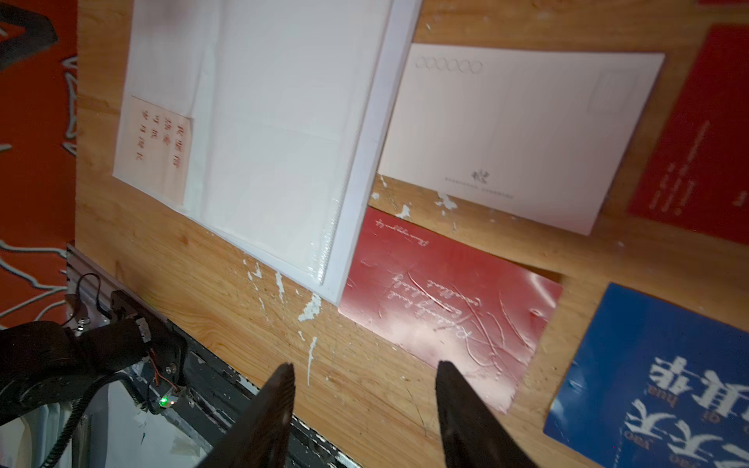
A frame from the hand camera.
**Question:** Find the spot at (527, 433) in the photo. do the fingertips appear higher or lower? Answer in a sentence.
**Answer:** The fingertips are higher in the photo.

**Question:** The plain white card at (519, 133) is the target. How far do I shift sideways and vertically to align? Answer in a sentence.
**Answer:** Lining the jaws up with the plain white card at (519, 133) requires a translation of 98 mm to the right and 63 mm up.

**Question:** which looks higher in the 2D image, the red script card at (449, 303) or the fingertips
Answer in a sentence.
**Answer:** The red script card at (449, 303) is higher in the 2D image.

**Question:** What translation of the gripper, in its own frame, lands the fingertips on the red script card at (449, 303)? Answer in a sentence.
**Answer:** Move the gripper 61 mm to the right, 46 mm down and 90 mm forward.

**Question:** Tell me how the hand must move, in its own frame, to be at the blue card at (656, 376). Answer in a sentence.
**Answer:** It's 162 mm to the right, 47 mm down and 36 mm forward in the gripper's frame.

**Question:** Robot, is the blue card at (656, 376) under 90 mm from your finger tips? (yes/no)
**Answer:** no

